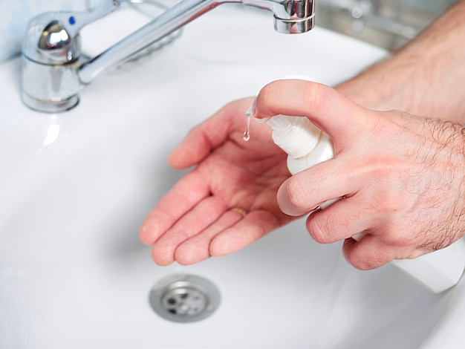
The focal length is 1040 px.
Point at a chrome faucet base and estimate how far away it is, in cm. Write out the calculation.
Position in the image: (50, 104)
Edge pixels: (22, 101), (76, 105)
Size in pixels = √((76 - 22)² + (105 - 101)²) = 54 px
Physical size ≈ 5.0 cm
Depth = focal length · physical size / size in pixels = 1040 · 5.0 / 54 = 96.3 cm
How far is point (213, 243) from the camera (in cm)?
88.7
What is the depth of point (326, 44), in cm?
111.7
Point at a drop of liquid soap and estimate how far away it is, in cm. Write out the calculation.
Position in the image: (247, 126)
Edge pixels: (246, 141), (249, 108)
Size in pixels = √((249 - 246)² + (141 - 108)²) = 33 px
Physical size ≈ 3.0 cm
Depth = focal length · physical size / size in pixels = 1040 · 3.0 / 33 = 94.5 cm
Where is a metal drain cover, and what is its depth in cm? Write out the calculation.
Position in the image: (184, 298)
Edge pixels: (148, 298), (220, 298)
Size in pixels = 220 - 148 = 72 px
Physical size ≈ 6.7 cm
Depth = focal length · physical size / size in pixels = 1040 · 6.7 / 72 = 96.8 cm
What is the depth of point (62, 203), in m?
0.941
